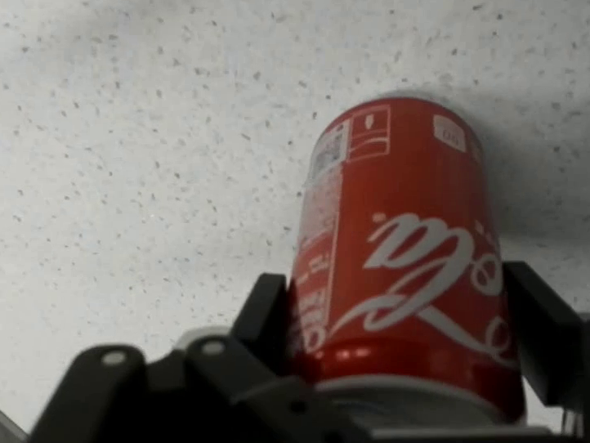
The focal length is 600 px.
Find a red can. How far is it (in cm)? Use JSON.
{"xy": [401, 338], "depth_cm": 12.1}
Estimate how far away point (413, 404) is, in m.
0.12
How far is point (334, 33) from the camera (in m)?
0.18
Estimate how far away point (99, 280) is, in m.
0.30
